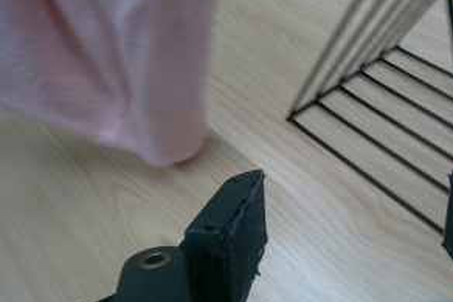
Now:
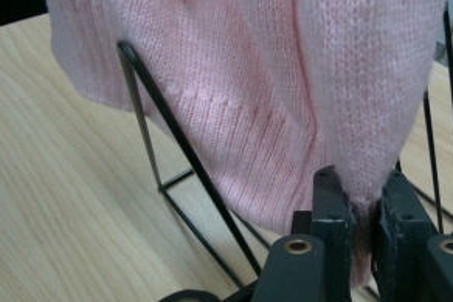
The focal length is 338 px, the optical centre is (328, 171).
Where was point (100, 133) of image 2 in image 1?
[217, 78]
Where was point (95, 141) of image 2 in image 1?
[215, 84]
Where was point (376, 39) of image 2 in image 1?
out of view
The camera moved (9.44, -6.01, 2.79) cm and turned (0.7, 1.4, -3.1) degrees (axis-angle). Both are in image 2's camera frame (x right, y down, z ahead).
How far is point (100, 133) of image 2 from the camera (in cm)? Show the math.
Same point in image 1: (217, 78)
Lens distortion: small
Corrected for the turn = (217, 78) rotated by (-0.7, -1.4, 3.1) degrees = (213, 76)
Disparity in x = 213 - 100 = 113 px
Pixels from centre = 213 - 328 = -115 px
Depth = (focal length × move right - pixels from centre × move ahead) / disparity = (338 × 9.44 - (-115) × 2.79) / 113 = (3190.72 - (-320.85)) / 113 = 3511.57 / 113 = 31.1 cm
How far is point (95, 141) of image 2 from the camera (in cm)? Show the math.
Same point in image 1: (215, 84)
Lens distortion: small
Corrected for the turn = (215, 84) rotated by (-0.7, -1.4, 3.1) degrees = (211, 81)
Disparity in x = 211 - 95 = 116 px
Pixels from centre = 211 - 328 = -117 px
Depth = (focal length × move right - pixels from centre × move ahead) / disparity = (338 × 9.44 - (-117) × 2.79) / 116 = (3190.72 - (-326.43)) / 116 = 3517.15 / 116 = 30.3 cm
